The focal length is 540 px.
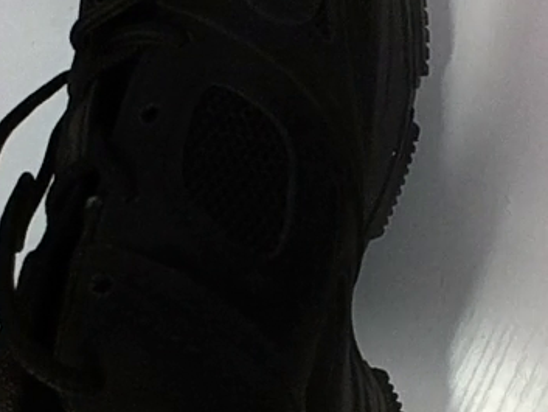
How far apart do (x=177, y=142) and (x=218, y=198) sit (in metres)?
0.01

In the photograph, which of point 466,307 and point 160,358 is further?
point 466,307

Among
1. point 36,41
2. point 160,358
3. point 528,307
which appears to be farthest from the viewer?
point 36,41

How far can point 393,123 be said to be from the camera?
0.413 feet

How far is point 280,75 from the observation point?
97 millimetres

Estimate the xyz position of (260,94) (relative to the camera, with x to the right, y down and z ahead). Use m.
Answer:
(-0.003, -0.020, 0.095)

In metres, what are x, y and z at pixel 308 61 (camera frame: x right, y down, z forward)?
(0.007, -0.027, 0.099)

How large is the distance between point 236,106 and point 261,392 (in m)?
0.05

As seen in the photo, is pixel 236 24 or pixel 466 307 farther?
pixel 466 307

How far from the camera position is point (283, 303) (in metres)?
0.09

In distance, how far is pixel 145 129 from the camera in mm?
94

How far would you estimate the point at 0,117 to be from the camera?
12.00 inches

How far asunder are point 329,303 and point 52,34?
0.25m

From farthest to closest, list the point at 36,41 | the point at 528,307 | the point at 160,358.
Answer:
the point at 36,41 > the point at 528,307 > the point at 160,358

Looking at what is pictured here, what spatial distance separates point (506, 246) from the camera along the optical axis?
0.17 metres

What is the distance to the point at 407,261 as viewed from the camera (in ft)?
0.61

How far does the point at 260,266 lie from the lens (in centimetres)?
9.0

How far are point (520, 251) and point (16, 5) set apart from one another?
313 millimetres

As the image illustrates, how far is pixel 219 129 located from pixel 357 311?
0.12 m

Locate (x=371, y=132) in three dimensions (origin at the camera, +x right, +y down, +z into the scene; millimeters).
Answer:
(21, -15, 112)

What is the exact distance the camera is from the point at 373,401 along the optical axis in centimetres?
13.0

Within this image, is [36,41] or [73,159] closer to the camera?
[73,159]

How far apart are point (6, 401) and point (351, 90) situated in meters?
0.09
